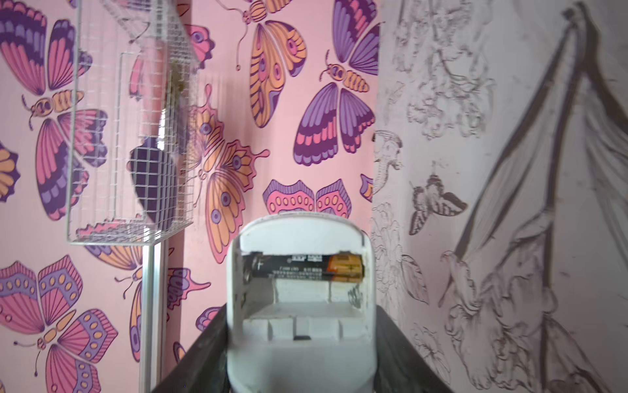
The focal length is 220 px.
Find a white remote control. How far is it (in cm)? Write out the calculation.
Pixel: (301, 360)
Edges: (227, 303), (374, 302)
Apparent size = √((374 - 227)² + (303 - 302)²) = 147 px
Real size ≈ 5.5 cm
Distance from the camera = focal length · real size / apparent size = 220 · 5.5 / 147 = 8.2 cm
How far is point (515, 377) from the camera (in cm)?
16.5
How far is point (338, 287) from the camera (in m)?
0.09
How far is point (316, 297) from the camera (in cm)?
8.6
